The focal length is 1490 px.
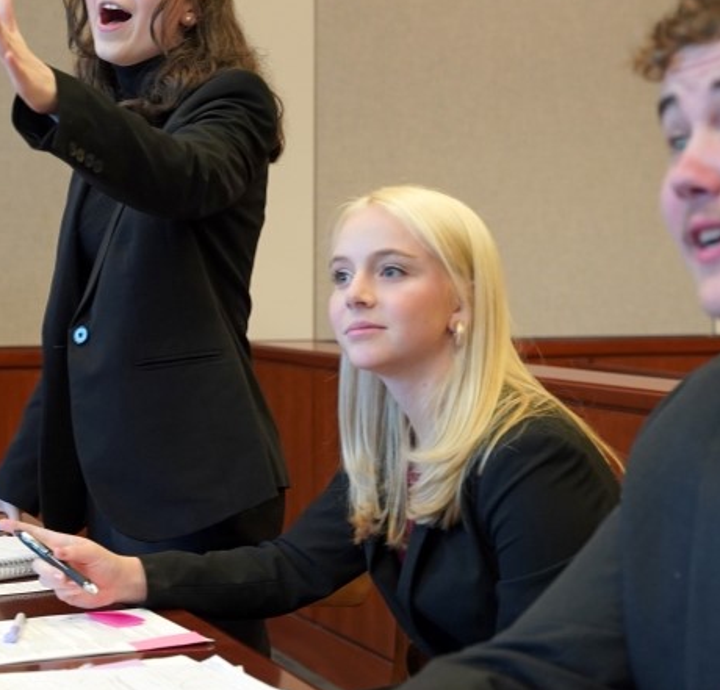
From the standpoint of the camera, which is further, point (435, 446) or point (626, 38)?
point (626, 38)

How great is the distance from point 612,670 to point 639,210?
5.53m

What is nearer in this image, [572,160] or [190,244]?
[190,244]

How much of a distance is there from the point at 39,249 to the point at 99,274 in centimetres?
349

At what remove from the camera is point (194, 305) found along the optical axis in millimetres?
2391

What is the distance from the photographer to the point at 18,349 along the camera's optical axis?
5.52 meters

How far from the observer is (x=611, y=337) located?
21.9 ft

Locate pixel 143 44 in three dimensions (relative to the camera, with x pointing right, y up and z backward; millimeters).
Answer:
(-367, 509, -2512)

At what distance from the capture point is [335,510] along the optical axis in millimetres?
2283

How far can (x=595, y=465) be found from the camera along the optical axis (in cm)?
210

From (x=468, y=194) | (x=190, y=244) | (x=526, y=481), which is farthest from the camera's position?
(x=468, y=194)

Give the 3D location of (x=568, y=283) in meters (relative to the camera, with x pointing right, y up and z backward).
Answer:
(0.93, 0.27, -6.63)

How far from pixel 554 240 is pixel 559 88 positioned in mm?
669

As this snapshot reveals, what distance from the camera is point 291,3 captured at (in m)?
6.12

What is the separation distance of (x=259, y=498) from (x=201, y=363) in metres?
0.23

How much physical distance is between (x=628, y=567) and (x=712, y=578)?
0.11 meters

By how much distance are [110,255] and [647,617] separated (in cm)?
136

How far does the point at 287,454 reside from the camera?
518cm

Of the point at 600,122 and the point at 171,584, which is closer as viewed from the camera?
the point at 171,584

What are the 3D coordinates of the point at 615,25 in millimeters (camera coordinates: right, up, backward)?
(1138, 1420, -6587)

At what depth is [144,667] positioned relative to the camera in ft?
5.48

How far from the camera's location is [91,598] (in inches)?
78.4

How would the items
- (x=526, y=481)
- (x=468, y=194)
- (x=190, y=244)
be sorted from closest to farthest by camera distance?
1. (x=526, y=481)
2. (x=190, y=244)
3. (x=468, y=194)
